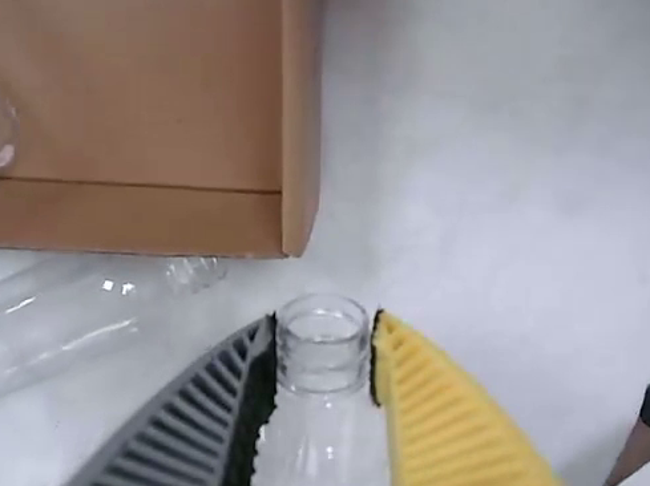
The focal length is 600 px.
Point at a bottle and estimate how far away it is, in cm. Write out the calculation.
Location: (68, 310)
Edges: (44, 260), (83, 356)
Apparent size = √((83 − 44)² + (356 − 260)²) = 104 px
Real size ≈ 4.2 cm
Distance from the camera = focal length × real size / apparent size = 600 × 4.2 / 104 = 24.2 cm
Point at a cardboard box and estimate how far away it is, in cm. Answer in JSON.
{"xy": [154, 55], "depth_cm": 19.3}
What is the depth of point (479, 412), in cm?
10.2
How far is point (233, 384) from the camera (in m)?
0.108
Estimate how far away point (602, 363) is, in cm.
23.1
